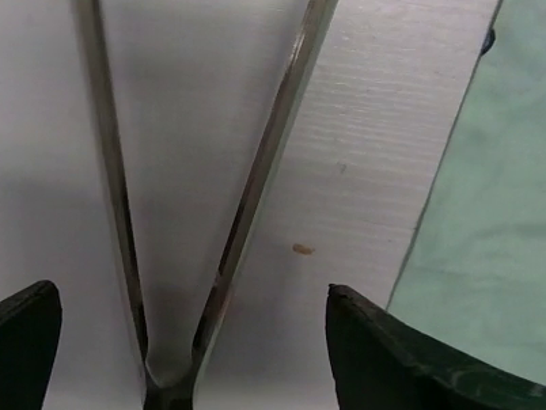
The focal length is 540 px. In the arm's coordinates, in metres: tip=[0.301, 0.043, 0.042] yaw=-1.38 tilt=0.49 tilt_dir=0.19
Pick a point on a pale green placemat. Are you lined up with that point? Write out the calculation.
Pale green placemat: pixel (535, 236)
Where the gripper would land: (194, 252)
Offset right in the image: about 0.110 m
Offset up in the image: about 0.006 m
Image right, in the arm's axes = (cos(yaw), sin(yaw)) = (cos(-1.38), sin(-1.38)) = (0.190, -0.982)
Image up, in the arm's axes = (-sin(yaw), cos(yaw)) = (0.982, 0.190)
Move = offset right * image right + offset up * image up = 0.110 * (0.190, -0.982) + 0.006 * (0.982, 0.190) = (0.027, -0.107) m
Goal = tip + move = (0.301, 0.043) + (0.027, -0.107) = (0.328, -0.064) m
Length of the move = sqrt(0.027^2 + (-0.107)^2) = 0.110 m
Lined up (within 0.02 m)? 0.110 >= 0.02, so no
